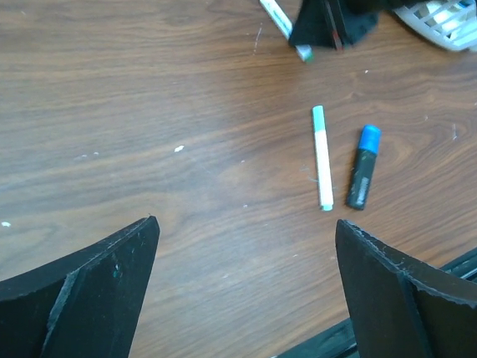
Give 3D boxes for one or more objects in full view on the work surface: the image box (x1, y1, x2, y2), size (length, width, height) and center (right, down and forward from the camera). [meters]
1. black marker with blue cap: [347, 125, 381, 210]; [0.105, 0.026, 0.017]; [0.151, -0.014, 0.389] m

